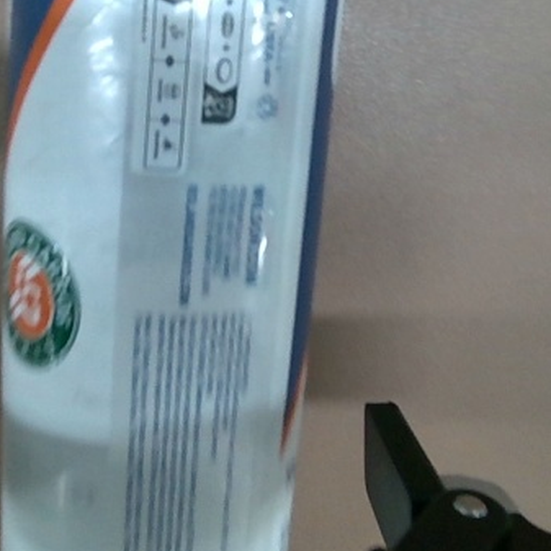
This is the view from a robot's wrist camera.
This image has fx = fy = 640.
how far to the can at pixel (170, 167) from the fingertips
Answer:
8.5 centimetres
